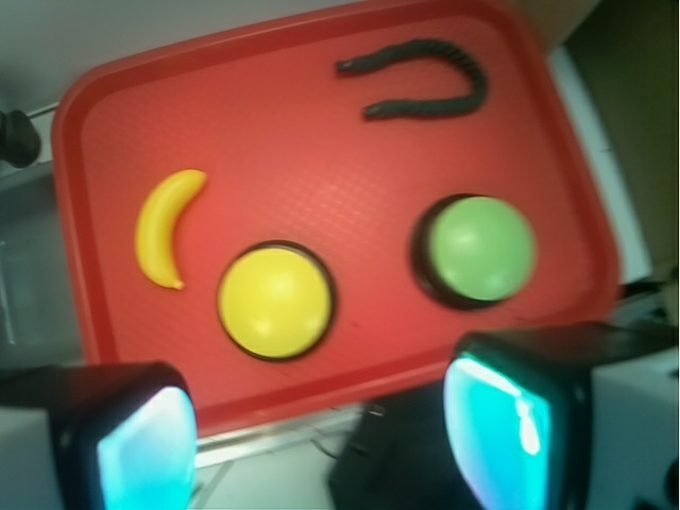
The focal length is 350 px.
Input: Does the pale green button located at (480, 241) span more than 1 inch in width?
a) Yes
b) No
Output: a) Yes
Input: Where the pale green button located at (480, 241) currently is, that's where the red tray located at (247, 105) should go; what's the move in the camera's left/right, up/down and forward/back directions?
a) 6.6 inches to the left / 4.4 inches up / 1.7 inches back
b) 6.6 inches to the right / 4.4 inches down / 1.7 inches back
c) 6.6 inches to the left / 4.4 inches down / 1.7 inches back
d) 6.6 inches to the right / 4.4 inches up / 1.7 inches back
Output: b) 6.6 inches to the right / 4.4 inches down / 1.7 inches back
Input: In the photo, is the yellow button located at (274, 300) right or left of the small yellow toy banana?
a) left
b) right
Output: b) right
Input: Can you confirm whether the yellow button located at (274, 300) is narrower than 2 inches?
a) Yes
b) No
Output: b) No
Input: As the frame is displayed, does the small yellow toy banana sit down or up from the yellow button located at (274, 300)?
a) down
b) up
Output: b) up
